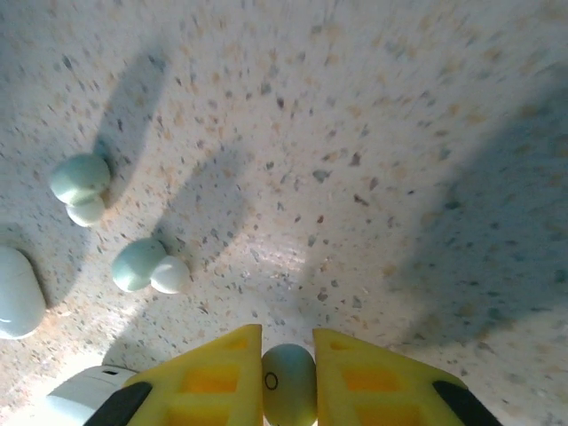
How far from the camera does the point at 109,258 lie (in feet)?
0.448

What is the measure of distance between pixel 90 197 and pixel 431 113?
4.30 inches

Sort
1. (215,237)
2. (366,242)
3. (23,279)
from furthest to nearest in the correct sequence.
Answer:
(23,279)
(215,237)
(366,242)

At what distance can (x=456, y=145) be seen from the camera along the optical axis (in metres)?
0.075

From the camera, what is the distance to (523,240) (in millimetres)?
74

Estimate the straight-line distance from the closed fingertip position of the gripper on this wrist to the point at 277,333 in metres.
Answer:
0.017

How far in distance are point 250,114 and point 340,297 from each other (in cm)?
5.6

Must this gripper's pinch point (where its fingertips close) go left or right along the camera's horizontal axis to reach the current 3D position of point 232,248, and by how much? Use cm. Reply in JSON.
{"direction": "left", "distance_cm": 1.8}

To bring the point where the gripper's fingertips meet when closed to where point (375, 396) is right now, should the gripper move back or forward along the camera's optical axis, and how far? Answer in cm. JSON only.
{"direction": "back", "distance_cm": 3.4}

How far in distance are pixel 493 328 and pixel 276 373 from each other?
0.053 metres

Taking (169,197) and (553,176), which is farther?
(169,197)

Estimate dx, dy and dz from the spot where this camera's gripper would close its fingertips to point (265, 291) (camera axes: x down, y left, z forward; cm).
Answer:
(-1.1, 0.7, 1.4)

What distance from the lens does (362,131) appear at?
3.24 inches

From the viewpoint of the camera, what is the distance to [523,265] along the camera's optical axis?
0.247ft

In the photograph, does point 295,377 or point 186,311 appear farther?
point 186,311

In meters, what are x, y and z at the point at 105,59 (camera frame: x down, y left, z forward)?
(-0.050, 0.058, 0.110)

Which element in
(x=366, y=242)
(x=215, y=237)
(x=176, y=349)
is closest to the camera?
(x=366, y=242)

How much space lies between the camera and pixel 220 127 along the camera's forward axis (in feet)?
0.323

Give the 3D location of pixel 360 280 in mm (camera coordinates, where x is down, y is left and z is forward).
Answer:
(17, -20, 93)

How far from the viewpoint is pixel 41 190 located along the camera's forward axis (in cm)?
14.4

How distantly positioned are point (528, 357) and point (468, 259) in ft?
0.088

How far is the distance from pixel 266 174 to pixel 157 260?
0.154 ft

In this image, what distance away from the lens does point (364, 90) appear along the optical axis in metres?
0.080

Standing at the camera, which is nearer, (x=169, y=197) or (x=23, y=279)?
(x=169, y=197)

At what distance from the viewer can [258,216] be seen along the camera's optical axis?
101 millimetres

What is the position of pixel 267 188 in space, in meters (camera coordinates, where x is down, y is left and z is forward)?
(-0.008, 0.005, 0.097)

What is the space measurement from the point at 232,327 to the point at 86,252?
0.072 meters
